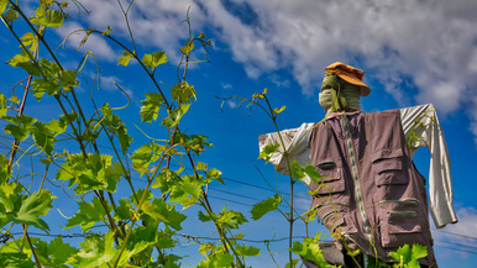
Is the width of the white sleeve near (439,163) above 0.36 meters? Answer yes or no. No
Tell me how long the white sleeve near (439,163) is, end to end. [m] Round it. About 0.5 meters.
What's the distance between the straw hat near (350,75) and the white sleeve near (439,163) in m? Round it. It's about 0.6 meters.
